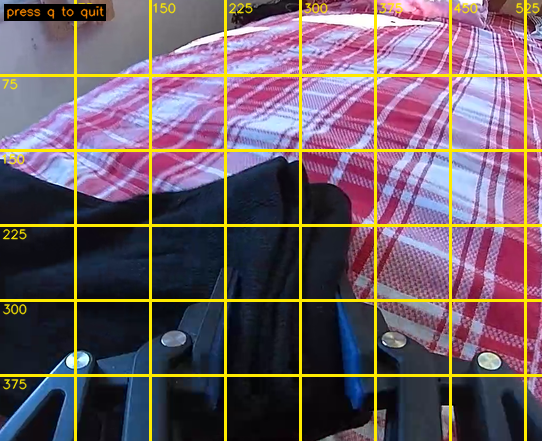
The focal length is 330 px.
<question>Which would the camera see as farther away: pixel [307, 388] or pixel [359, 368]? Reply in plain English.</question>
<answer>Probably pixel [307, 388].</answer>
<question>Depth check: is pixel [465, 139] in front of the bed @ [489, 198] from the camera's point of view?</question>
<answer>nope</answer>
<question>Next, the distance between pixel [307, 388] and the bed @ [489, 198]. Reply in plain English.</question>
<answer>roughly 19.4 centimetres</answer>
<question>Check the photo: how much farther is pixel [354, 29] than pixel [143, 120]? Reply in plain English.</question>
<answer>Close to 29.1 centimetres.</answer>
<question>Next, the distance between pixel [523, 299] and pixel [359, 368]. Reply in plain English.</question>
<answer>13.7 centimetres</answer>
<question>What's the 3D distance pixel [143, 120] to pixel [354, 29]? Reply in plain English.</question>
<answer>Roughly 55.7 centimetres.</answer>
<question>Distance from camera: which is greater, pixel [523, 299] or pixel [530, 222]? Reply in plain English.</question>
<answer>Pixel [530, 222].</answer>
